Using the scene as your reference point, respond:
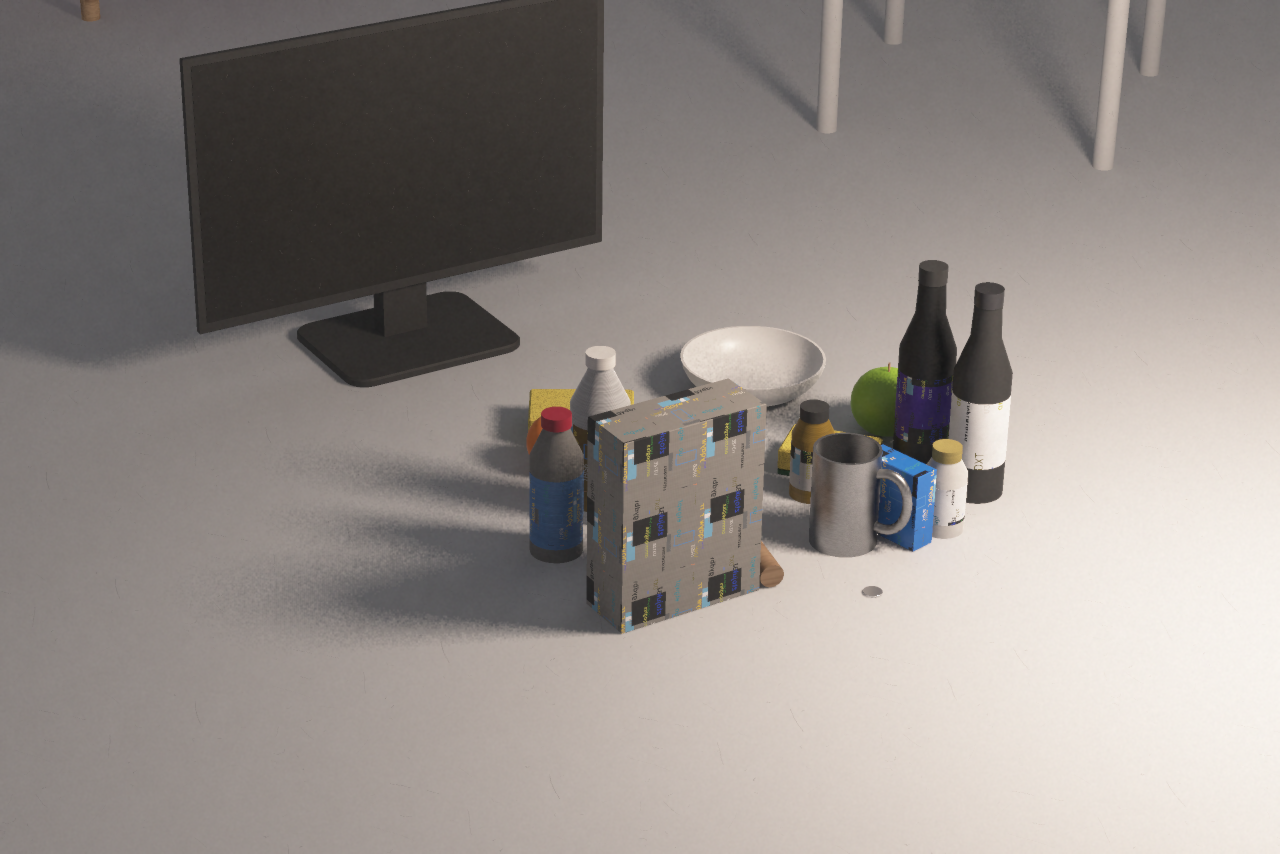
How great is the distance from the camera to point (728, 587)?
8.858 feet

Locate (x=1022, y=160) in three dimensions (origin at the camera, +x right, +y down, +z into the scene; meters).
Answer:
(0.511, -0.356, 3.727)

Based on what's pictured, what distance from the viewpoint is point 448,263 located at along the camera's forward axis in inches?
125.45

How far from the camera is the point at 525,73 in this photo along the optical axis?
3137 mm

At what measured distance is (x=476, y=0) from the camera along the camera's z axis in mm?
4274

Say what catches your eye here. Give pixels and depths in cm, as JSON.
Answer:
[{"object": "mug", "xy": [850, 495], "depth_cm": 275.1}]

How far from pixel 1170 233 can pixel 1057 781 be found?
4.088 ft

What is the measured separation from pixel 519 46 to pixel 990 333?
0.664 meters

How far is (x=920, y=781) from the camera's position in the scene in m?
2.440

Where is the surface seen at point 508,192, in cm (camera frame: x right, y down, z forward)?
(-15.0, -26.8, 319.0)

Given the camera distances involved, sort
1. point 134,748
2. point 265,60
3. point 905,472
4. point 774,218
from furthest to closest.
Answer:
point 774,218, point 265,60, point 905,472, point 134,748

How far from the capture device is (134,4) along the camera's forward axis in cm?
423.4

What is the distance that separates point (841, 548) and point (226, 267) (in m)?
0.758

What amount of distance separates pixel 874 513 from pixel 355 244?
2.312 ft

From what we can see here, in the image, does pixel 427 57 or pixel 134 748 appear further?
pixel 427 57

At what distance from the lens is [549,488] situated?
2.727 m

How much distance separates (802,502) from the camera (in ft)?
9.453
